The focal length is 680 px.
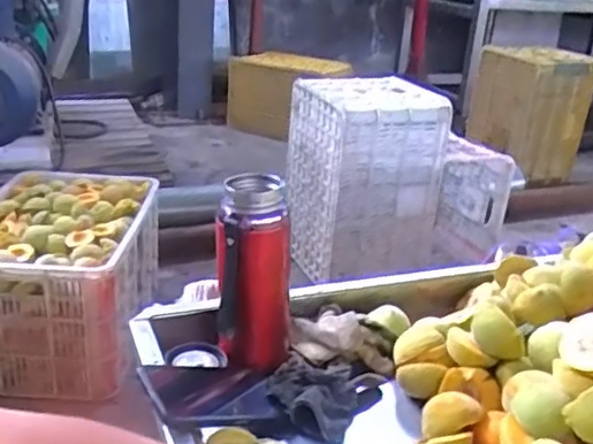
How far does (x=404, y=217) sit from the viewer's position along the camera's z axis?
1.58 metres

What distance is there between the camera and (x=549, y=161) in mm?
2410

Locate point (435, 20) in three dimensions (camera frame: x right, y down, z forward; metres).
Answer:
(0.559, -0.812, 2.786)

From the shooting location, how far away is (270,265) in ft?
2.32

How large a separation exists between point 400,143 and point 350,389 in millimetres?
896

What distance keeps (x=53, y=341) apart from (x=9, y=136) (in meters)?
0.88

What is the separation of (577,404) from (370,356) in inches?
9.92

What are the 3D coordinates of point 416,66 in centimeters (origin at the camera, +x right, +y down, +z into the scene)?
(49.5, -64.7, 286.9)

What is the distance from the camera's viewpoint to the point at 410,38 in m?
2.82

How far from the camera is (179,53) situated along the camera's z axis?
236.3 centimetres

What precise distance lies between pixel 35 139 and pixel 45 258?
905mm

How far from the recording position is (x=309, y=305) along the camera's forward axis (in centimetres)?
82.9

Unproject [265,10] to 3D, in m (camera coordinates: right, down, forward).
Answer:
(-0.118, -0.800, 2.590)

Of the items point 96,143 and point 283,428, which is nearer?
point 283,428

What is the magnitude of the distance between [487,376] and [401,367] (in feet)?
0.29

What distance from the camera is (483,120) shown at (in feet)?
7.74

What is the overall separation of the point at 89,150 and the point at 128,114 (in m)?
0.31

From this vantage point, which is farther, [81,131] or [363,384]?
[81,131]

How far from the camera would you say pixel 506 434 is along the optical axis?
0.61 m

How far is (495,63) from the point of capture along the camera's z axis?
231.4 centimetres

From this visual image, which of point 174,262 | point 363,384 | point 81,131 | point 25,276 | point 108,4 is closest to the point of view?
point 363,384

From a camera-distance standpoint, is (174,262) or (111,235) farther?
(174,262)

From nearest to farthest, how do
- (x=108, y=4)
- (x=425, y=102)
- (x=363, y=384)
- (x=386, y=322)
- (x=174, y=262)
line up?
(x=363, y=384), (x=386, y=322), (x=425, y=102), (x=174, y=262), (x=108, y=4)
